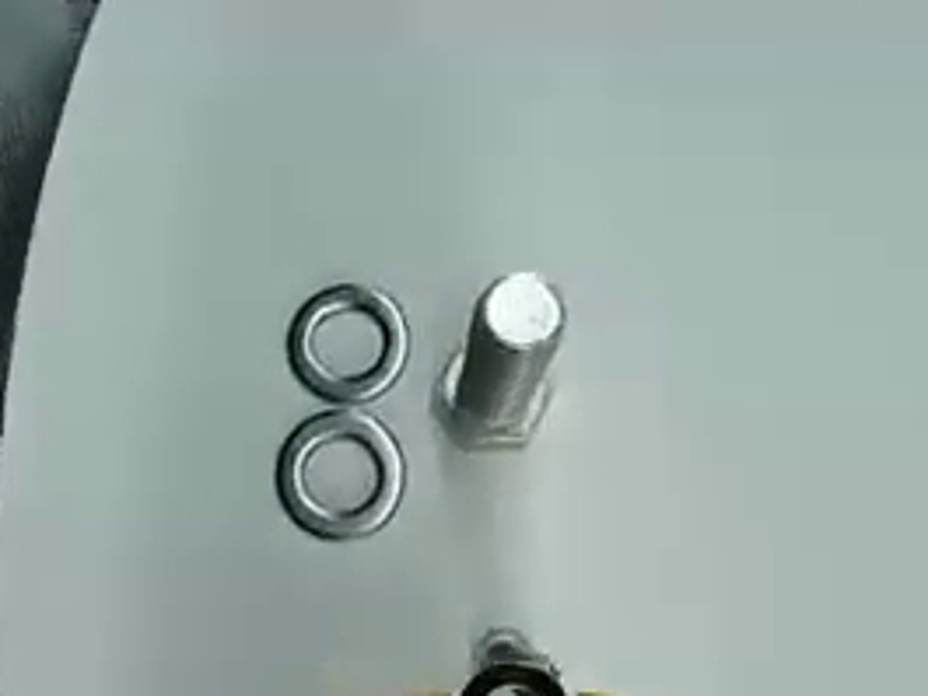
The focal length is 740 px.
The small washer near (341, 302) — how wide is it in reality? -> 3.5cm
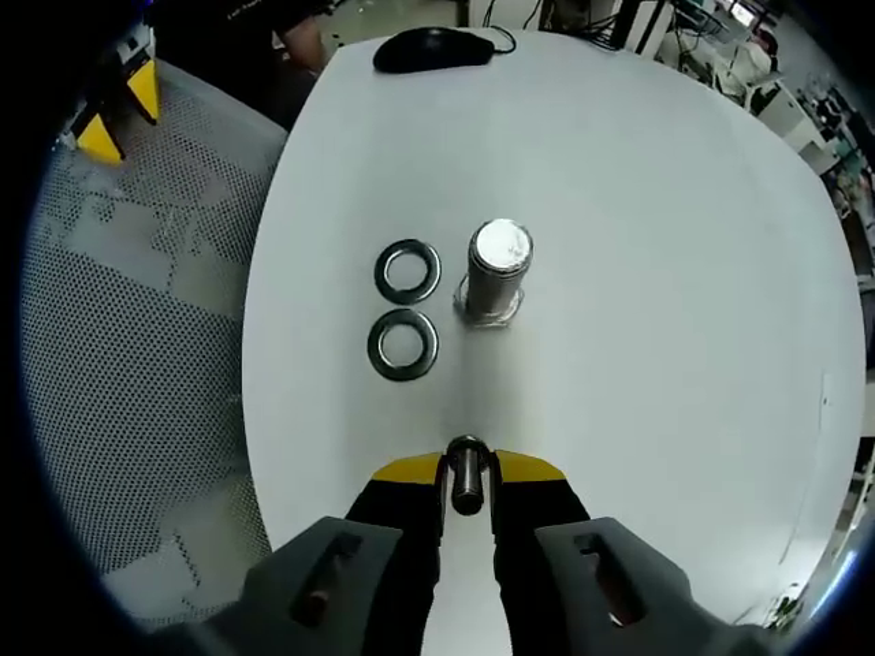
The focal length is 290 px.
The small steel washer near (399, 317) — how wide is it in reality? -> 3.5cm
